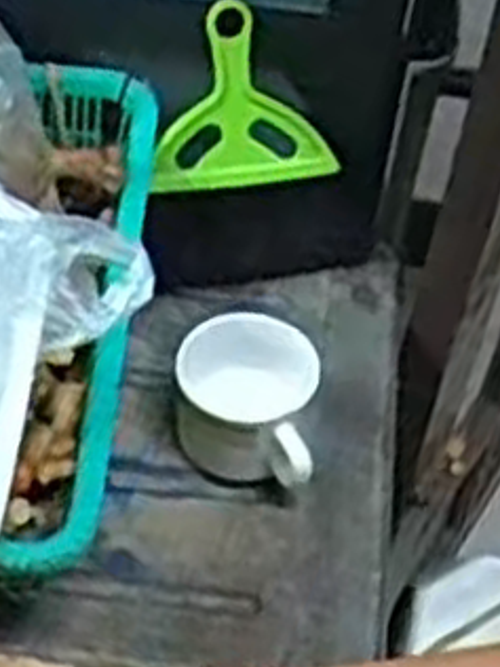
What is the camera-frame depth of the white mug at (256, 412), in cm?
87.4
